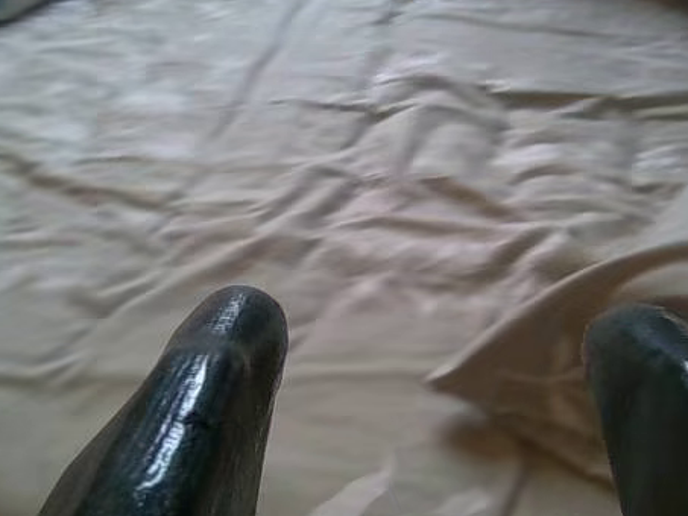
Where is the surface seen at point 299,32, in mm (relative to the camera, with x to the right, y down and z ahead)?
(-58, -305, 855)

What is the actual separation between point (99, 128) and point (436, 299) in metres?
0.427

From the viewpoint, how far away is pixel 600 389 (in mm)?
96

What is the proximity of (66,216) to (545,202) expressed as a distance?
434 millimetres

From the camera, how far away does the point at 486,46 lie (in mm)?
817

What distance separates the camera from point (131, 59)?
81.3cm

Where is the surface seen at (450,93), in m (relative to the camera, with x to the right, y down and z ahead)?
(0.125, -0.192, 0.722)

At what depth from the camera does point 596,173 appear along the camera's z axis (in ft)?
1.974

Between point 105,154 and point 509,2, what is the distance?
61.7cm

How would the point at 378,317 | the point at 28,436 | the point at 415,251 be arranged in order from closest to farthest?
the point at 28,436, the point at 378,317, the point at 415,251

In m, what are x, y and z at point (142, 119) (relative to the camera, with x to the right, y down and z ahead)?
(-0.218, -0.150, 0.693)

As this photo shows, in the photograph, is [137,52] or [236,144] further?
[137,52]

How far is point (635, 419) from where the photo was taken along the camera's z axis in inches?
3.26

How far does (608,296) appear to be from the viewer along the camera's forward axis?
35.4cm

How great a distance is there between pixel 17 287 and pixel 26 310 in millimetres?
29

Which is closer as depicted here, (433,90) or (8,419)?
(8,419)

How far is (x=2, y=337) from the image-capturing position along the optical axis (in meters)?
0.455

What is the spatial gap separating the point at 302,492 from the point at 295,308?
0.503ft

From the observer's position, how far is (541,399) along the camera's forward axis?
1.216 ft

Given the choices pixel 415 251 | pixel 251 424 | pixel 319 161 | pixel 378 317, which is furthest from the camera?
pixel 319 161

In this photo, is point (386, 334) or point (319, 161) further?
point (319, 161)

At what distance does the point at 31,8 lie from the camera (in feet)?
2.980

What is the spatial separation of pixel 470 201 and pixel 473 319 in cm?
15.1
